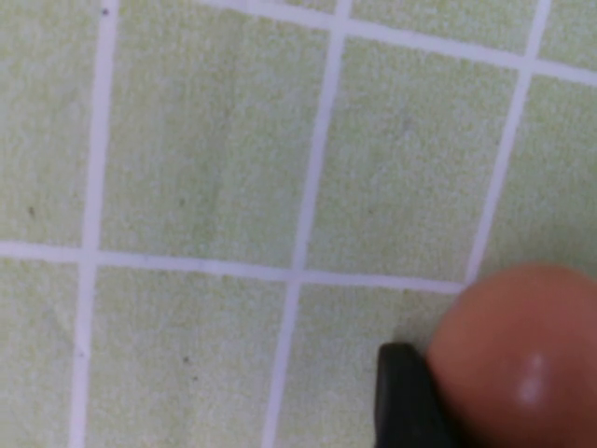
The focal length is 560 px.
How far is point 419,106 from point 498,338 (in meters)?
0.05

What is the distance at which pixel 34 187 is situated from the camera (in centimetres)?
10.1

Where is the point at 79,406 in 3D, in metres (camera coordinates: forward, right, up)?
(0.116, -0.044, -0.035)

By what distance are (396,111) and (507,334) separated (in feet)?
0.15

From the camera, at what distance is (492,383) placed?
0.10 metres

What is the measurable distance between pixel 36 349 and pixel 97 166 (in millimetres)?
38

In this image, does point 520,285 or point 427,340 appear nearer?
point 520,285

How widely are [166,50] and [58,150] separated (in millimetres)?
26

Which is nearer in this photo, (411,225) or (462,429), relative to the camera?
(462,429)

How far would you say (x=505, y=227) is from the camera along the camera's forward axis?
127 mm

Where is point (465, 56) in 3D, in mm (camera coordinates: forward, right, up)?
(113, 33, 36)

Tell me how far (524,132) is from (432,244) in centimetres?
3.0

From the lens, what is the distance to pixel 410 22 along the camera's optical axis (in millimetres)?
108

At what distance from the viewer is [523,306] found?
3.97 inches

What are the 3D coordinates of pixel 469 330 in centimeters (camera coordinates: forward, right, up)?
(10.4, 3.2, -1.7)

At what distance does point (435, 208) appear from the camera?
122mm

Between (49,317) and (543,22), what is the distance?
113mm

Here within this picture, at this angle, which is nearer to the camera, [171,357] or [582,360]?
[582,360]

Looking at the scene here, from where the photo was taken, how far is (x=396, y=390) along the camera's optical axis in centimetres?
9.5

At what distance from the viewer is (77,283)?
108 mm

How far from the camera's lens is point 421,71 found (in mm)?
112
